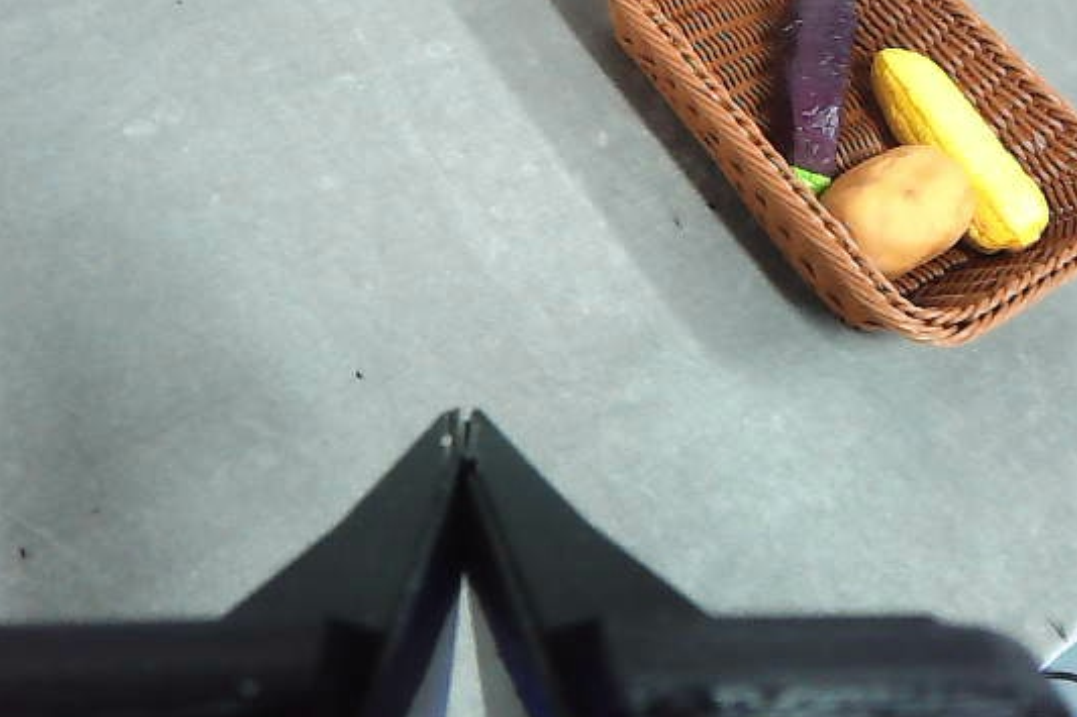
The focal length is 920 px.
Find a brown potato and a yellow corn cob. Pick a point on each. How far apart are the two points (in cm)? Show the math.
Brown potato: pixel (906, 202), depth ≈ 43.6 cm
Yellow corn cob: pixel (928, 112), depth ≈ 47.9 cm
Gap across the image ≈ 5.9 cm
Depth gap = 47.9 - 43.6 = 4.3 cm
Total distance = √(gap across the image² + depth gap²) = √(5.9² + 4.3²) = 7.3 cm
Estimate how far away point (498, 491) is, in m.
0.10
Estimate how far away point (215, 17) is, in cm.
51.1
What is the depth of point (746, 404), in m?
0.44
